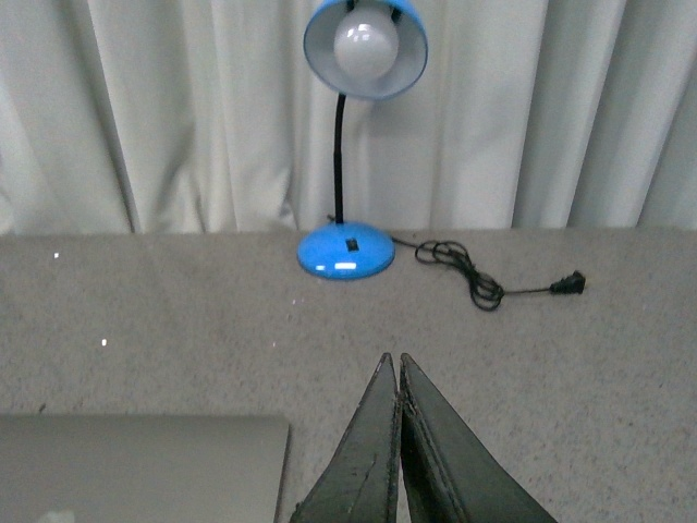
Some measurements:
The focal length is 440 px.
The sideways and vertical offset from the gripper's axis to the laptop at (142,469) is 17 cm to the left and 24 cm down.
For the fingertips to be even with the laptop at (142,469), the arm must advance 14 cm.
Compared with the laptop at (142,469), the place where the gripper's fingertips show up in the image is higher.
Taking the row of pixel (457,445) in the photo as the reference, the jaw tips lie above it.
